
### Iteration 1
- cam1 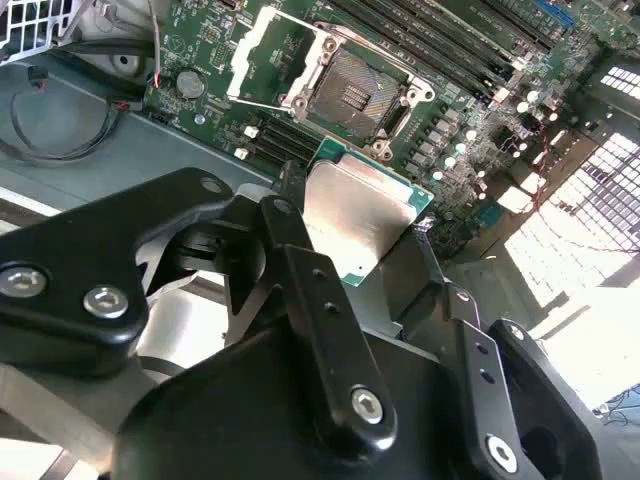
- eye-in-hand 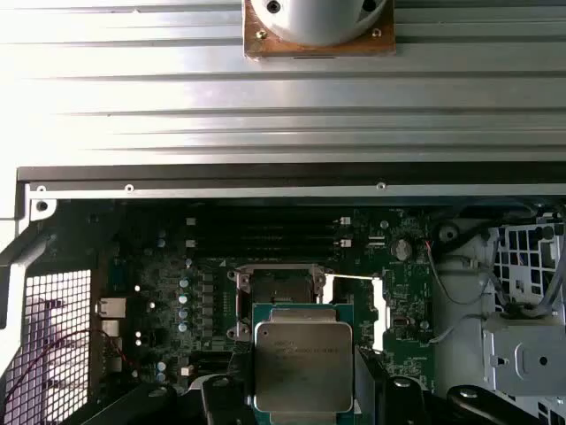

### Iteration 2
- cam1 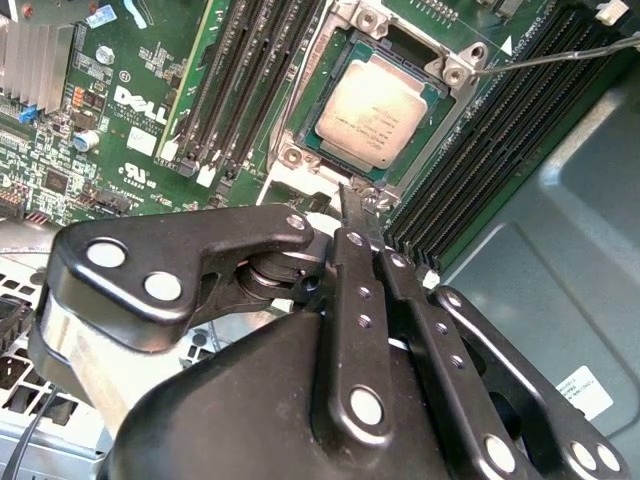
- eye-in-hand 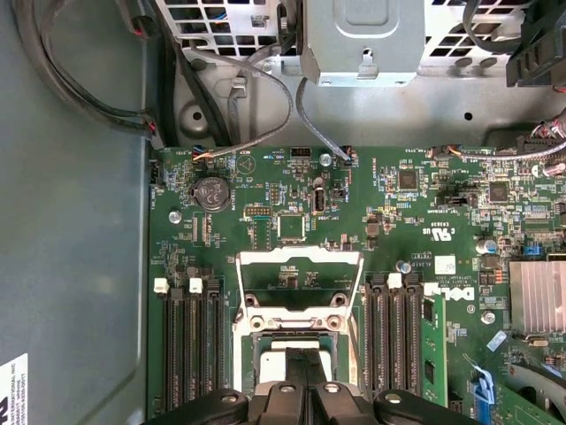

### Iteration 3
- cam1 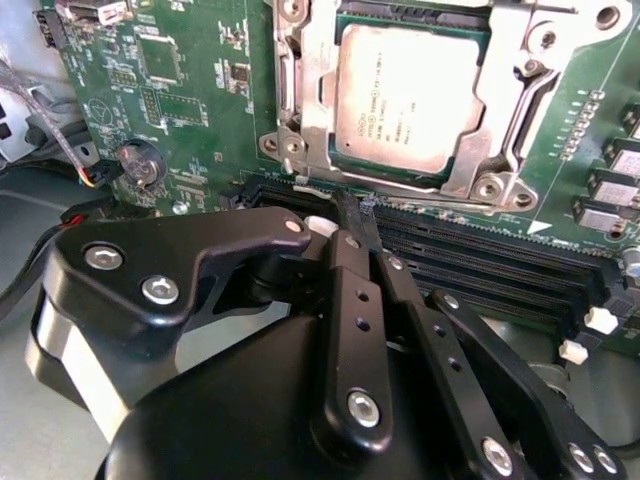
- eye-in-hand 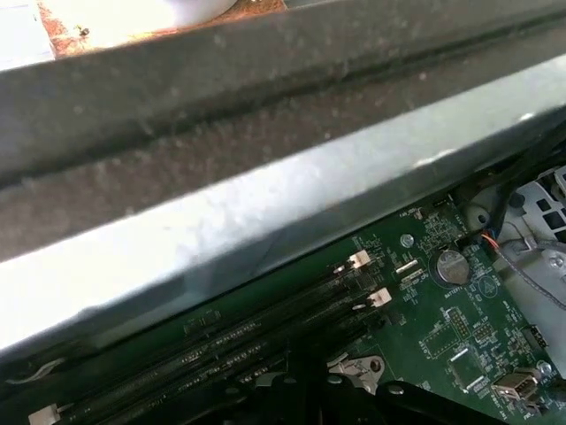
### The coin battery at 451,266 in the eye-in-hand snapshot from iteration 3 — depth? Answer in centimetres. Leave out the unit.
19.3

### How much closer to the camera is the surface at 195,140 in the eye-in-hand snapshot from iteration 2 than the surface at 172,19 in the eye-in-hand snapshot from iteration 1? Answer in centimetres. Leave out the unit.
13.9

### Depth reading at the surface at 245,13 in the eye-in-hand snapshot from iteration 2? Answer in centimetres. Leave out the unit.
18.7

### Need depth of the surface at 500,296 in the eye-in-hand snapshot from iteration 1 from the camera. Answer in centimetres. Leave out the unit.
31.5

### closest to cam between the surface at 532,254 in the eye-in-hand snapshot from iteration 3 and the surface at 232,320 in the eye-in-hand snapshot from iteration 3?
surface at 232,320 in the eye-in-hand snapshot from iteration 3

